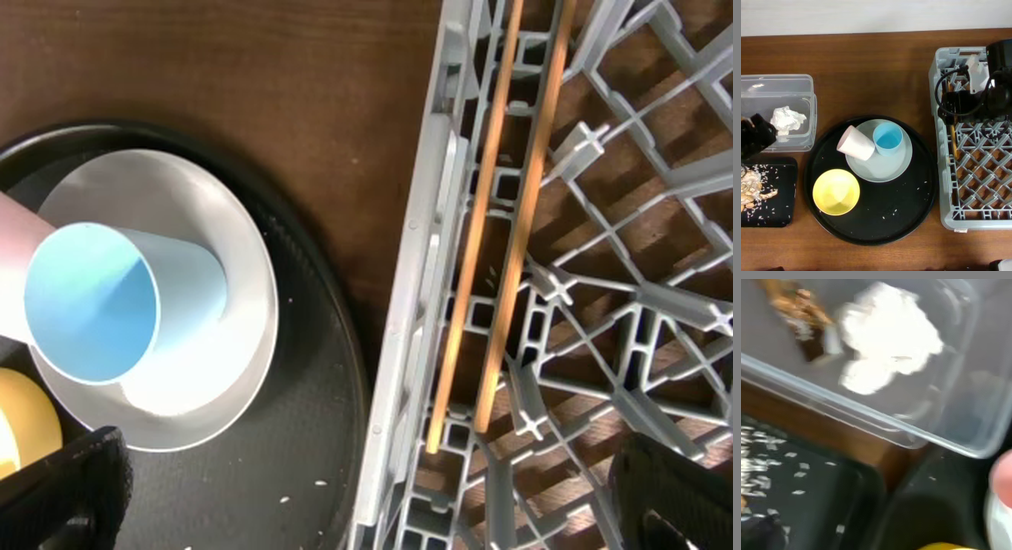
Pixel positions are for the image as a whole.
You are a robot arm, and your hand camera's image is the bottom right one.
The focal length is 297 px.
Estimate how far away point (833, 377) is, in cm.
26.9
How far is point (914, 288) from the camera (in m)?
0.30
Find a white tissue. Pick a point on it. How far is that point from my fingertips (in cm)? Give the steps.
Where the fingertips would meet: pixel (909, 528), depth ~ 9.5 cm
White tissue: pixel (889, 333), depth ~ 24.8 cm
Forward = object depth - fingertip depth = 24.8 - 9.5 = 15.3 cm
Right of the fingertips ~ -1.8 cm
Down from the fingertips ~ -10.9 cm
Distance = sqrt(forward**2 + right**2 + down**2) = sqrt(15.3**2 + (-1.8)**2 + (-10.9)**2) = 18.9 cm
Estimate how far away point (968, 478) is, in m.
0.33
